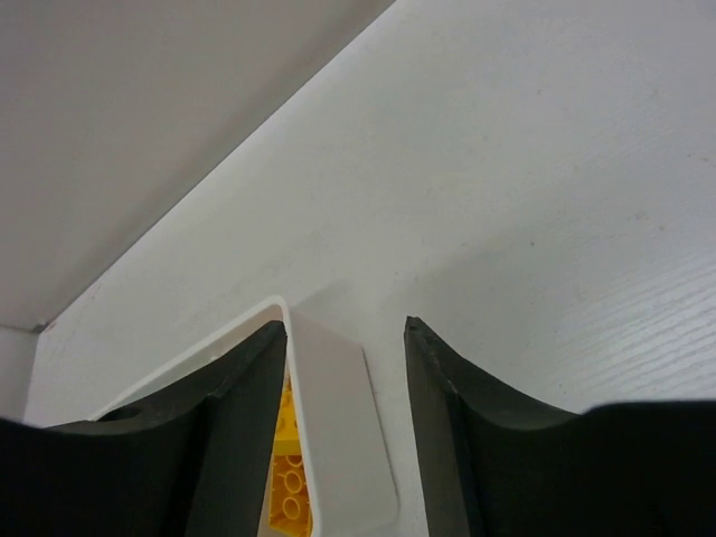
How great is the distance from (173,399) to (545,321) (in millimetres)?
231

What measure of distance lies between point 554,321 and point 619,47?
0.623 feet

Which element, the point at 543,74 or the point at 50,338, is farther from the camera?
the point at 50,338

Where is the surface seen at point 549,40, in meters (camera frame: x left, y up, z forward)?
(-0.141, 0.171, 0.325)

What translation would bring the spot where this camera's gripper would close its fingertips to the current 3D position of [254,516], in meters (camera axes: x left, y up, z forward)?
(0.020, -0.039, -0.044)

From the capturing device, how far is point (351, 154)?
1.376ft

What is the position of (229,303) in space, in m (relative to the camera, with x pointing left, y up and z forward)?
(0.136, -0.033, 0.461)

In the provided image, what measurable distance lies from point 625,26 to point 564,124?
3.03 inches

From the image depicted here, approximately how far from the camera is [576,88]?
29.8 centimetres

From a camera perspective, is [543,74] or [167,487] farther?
[543,74]

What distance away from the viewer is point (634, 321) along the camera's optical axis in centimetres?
23.4

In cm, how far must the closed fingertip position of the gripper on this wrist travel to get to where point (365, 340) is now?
19.2

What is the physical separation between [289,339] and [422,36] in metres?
0.322

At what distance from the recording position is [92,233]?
2.146ft

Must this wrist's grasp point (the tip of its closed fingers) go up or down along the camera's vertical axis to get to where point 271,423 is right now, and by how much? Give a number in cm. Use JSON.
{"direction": "down", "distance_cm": 2.4}

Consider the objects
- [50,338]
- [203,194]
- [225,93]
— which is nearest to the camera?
[225,93]

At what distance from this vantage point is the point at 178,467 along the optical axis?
0.208ft

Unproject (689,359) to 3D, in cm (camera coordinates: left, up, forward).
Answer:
(-16.2, -4.3, 21.4)

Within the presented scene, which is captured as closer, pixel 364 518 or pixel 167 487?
pixel 167 487

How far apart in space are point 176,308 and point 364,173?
28.8cm

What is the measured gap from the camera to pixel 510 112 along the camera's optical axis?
0.325 meters

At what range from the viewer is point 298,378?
9.47 inches

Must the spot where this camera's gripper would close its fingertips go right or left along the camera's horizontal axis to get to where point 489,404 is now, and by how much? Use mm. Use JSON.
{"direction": "right", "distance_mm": 28}

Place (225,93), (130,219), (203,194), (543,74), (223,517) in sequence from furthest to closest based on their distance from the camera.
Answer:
(130,219) > (203,194) > (225,93) > (543,74) > (223,517)

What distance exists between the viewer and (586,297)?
252 mm

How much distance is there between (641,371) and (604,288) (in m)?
0.049

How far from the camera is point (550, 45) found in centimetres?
32.3
